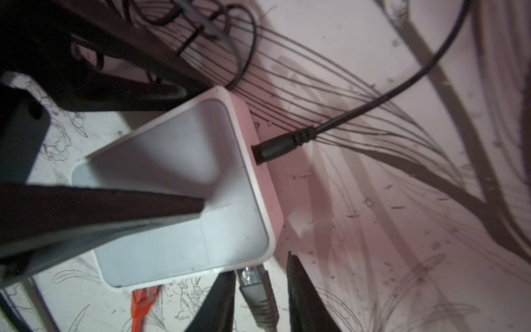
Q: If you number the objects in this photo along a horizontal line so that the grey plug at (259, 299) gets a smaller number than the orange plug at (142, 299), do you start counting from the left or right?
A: right
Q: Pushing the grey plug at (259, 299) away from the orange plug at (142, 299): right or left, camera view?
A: right
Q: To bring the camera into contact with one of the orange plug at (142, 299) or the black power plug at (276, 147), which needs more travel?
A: the orange plug
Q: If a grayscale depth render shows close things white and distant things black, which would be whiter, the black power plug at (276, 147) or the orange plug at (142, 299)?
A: the black power plug
